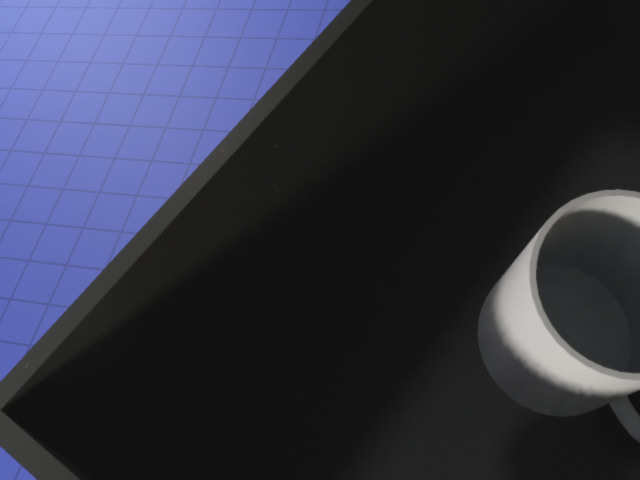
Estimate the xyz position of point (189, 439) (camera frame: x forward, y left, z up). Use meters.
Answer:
(0.556, 0.081, -0.123)

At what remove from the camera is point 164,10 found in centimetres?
88.9

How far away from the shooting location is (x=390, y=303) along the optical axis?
64.8cm

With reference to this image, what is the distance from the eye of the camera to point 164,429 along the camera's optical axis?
1.737 ft

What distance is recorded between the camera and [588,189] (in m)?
0.66

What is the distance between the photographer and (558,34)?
2.403 ft

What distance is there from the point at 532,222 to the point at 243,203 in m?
0.26

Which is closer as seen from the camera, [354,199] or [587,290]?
[587,290]

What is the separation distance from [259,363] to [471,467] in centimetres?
15.0

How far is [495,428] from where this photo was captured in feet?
1.91

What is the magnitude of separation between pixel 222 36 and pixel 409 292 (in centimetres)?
34.2

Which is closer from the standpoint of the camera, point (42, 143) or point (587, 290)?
point (587, 290)

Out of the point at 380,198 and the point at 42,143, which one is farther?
the point at 42,143

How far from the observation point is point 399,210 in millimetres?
646

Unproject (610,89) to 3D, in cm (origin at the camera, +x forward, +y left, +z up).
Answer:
(70.6, -22.8, 11.8)

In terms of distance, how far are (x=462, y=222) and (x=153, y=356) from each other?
0.913 ft

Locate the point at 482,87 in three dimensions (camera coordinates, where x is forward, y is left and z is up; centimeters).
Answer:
(66.5, -12.0, 11.2)

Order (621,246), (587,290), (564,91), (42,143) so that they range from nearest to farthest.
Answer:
(621,246)
(587,290)
(564,91)
(42,143)

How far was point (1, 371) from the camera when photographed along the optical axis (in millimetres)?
699

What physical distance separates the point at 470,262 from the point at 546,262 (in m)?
0.14

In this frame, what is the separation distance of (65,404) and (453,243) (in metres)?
0.32

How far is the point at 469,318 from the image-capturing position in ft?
2.06

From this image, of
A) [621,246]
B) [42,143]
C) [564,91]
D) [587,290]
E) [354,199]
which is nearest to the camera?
[621,246]
